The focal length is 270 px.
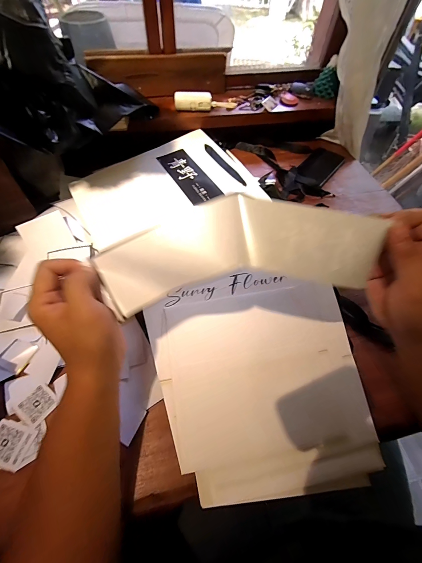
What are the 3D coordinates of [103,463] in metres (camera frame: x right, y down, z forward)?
(-0.115, 0.195, 0.286)

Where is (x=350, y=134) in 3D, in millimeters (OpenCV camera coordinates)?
(364, -383, 698)

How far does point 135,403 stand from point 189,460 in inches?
4.04

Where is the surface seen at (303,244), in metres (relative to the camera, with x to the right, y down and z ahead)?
(0.089, -0.035, 0.258)

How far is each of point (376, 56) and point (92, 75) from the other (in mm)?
601

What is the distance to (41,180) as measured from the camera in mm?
579

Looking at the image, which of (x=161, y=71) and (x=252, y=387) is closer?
(x=252, y=387)

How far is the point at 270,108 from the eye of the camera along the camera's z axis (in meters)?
0.680

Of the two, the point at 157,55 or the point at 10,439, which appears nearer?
the point at 10,439

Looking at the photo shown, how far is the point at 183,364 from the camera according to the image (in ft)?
1.140

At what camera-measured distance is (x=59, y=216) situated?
47.9 cm

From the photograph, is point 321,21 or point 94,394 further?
point 321,21

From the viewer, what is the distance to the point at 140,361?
15.21 inches

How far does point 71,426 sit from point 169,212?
1.282ft

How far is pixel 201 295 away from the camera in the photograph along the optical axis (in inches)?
15.85

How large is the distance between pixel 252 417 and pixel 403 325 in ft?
0.648

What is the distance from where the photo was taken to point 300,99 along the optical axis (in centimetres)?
71.7

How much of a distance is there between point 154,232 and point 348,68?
0.630 meters

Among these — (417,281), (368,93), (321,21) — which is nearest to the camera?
(417,281)

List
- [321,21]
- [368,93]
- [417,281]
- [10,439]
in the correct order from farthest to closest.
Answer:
[321,21], [368,93], [10,439], [417,281]

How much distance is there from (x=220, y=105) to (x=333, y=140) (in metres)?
0.356

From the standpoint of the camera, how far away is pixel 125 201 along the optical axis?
1.750ft

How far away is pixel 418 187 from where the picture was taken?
6.082 feet
